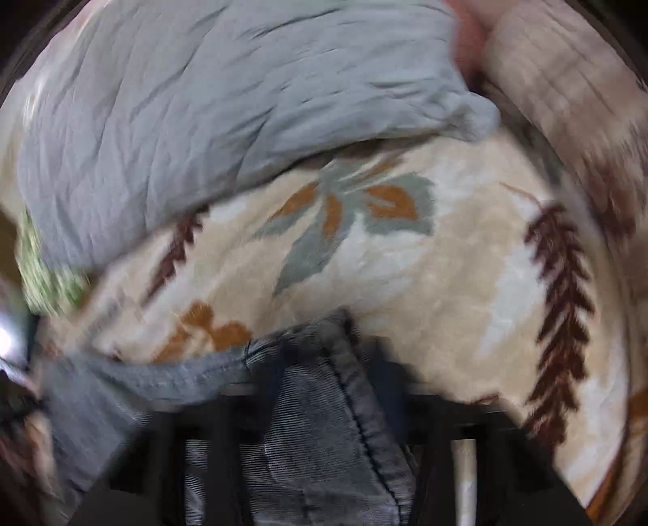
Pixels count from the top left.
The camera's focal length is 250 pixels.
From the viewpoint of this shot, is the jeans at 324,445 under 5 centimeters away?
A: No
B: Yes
A: No
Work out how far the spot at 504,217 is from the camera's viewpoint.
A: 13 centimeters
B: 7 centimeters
A: 13 centimeters
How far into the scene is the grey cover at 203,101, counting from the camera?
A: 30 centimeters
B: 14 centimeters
B: 14 centimeters
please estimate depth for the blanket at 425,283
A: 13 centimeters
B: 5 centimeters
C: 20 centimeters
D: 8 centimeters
A: 13 centimeters
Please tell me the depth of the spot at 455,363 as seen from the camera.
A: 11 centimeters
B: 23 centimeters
A: 11 centimeters
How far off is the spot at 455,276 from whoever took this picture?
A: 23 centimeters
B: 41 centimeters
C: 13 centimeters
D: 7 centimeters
C: 13 centimeters
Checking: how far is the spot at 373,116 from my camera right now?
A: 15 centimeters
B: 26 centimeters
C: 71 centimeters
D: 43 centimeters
A: 15 centimeters
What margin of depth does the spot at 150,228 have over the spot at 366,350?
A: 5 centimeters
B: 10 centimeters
B: 10 centimeters
